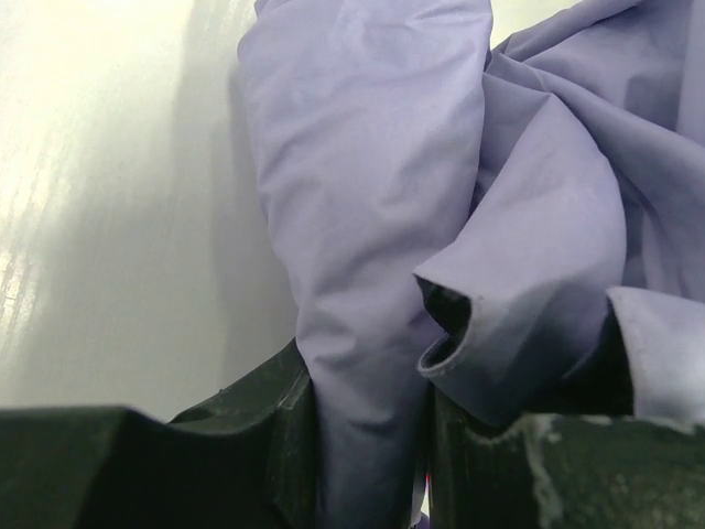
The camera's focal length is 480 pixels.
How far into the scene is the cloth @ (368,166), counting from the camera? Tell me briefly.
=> The cloth @ (368,166) lies at roughly 9.5 centimeters from the camera.
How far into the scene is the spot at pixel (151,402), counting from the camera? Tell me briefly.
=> Measured from the camera, the spot at pixel (151,402) is 13.8 centimeters away.
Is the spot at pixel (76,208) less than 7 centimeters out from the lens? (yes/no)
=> no
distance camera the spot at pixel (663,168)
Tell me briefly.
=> The spot at pixel (663,168) has a depth from the camera of 12.1 centimeters.
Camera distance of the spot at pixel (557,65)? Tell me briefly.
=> The spot at pixel (557,65) has a depth from the camera of 13.4 centimeters.
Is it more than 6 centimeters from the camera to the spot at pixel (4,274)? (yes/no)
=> yes
